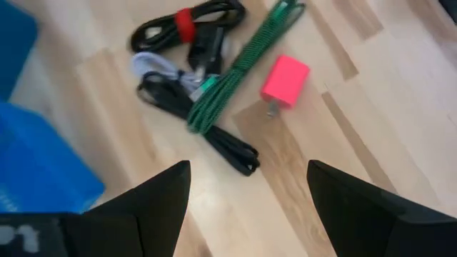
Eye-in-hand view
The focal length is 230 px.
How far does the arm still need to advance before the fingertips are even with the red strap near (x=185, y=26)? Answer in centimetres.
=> ~15.5 centimetres
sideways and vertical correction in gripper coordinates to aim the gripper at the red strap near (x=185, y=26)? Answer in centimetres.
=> Left: 5.5 centimetres and up: 7.5 centimetres
